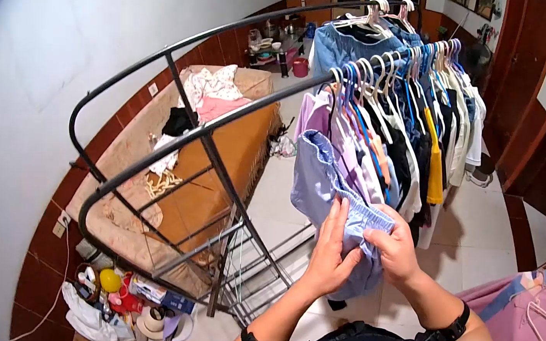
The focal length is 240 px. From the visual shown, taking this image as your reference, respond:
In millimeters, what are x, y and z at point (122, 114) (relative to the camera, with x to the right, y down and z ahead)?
(-1243, -461, 1613)

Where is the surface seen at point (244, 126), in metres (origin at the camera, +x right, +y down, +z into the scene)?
(-0.188, -0.285, 1.507)

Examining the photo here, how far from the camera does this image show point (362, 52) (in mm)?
785

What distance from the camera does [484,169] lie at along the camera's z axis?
63.24 inches

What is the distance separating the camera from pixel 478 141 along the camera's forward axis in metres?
0.601

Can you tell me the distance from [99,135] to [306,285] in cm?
190.0

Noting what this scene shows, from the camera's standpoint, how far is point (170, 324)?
1.261m

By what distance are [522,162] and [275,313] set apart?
2152 mm

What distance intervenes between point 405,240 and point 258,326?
0.878 ft

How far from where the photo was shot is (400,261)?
0.851 ft

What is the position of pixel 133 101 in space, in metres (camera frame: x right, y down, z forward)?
(-1.209, -0.587, 1.707)

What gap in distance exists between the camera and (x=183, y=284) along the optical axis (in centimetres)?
113.9

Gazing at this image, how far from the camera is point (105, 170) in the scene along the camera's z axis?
50.97 inches

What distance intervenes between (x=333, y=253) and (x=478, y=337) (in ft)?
1.001

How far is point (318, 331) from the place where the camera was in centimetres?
112.5

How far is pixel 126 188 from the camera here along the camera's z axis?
60.53 inches

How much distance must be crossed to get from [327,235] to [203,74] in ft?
7.251
